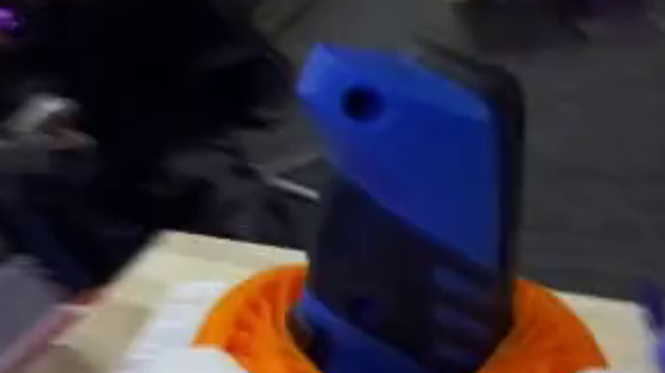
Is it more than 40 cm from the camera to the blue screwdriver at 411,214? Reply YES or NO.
NO

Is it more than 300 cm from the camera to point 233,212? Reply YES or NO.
NO

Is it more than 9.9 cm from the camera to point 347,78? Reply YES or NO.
YES

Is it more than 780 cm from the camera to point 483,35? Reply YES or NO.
NO

